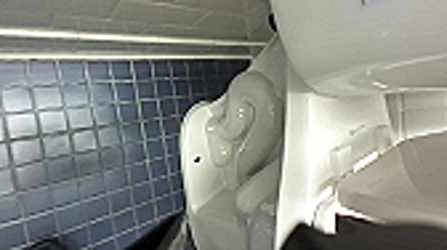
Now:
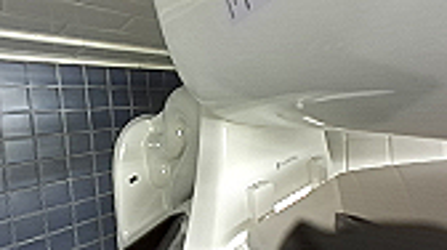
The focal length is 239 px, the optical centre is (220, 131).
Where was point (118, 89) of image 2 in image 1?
[178, 79]
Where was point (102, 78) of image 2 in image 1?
[166, 70]
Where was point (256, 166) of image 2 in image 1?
[333, 133]
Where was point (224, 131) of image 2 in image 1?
[310, 102]
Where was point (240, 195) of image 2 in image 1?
[323, 157]
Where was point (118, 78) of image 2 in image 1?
[178, 69]
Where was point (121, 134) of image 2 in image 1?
[185, 119]
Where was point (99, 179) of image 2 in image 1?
[170, 160]
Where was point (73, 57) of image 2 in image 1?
[143, 53]
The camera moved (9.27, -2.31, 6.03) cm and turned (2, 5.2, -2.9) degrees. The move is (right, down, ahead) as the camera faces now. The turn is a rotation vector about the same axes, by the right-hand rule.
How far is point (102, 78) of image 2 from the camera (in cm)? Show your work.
In image 1: (166, 70)
Lens distortion: small
Without the rotation = (166, 70) rotated by (-2, -5.2, 2.9) degrees = (146, 74)
Disparity in x = 146 - 102 = 44 px
Pixels from centre = 146 - 220 = -74 px
Depth = (focal length * move right - pixels from centre * move ahead) / disparity = (239 * 9.27 - (-74) * 6.03) / 44 = (2215.53 - (-446.22)) / 44 = 2661.75 / 44 = 60.5 cm
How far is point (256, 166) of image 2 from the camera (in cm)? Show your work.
In image 1: (333, 133)
Lens distortion: small
Without the rotation = (333, 133) rotated by (-2, -5.2, 2.9) degrees = (307, 146)
Disparity in x = 307 - 256 = 51 px
Pixels from centre = 307 - 220 = 87 px
Depth = (focal length * move right - pixels from centre * move ahead) / disparity = (239 * 9.27 - 87 * 6.03) / 51 = (2215.53 - 524.61) / 51 = 1690.92 / 51 = 33.2 cm
